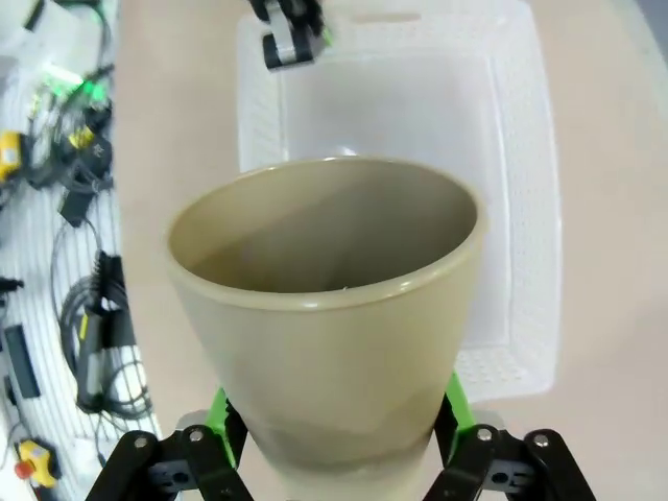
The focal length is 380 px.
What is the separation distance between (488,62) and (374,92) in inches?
4.42

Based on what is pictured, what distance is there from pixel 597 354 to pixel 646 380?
81 millimetres

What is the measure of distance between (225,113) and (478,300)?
0.286m

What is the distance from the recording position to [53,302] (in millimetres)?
532

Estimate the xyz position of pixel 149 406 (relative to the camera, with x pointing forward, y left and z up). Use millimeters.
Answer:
(506, 287, -220)

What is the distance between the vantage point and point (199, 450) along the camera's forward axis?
0.281 feet

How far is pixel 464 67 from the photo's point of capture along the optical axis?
0.297 metres

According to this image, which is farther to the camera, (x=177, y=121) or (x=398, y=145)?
(x=177, y=121)

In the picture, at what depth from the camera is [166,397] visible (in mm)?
346

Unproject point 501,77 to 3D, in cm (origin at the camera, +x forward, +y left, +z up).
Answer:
(29.3, -15.1, 16.9)

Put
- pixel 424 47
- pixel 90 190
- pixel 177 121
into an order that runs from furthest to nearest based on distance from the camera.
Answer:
pixel 90 190, pixel 177 121, pixel 424 47

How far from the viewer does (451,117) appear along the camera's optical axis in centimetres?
30.2

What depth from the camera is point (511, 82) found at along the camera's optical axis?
0.957 feet

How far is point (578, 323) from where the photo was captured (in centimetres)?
29.1

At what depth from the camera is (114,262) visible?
1.611 ft

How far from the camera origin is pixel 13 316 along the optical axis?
0.551 m

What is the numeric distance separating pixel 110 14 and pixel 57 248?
1.441 feet

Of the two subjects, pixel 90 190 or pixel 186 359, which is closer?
pixel 186 359

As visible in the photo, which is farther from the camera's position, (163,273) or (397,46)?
(163,273)

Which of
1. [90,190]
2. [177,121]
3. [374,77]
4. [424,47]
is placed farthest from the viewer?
[90,190]

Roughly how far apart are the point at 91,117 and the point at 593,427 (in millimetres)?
787

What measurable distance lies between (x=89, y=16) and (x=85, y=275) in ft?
1.577

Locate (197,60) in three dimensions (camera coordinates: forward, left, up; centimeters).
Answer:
(33.4, 14.3, 21.1)
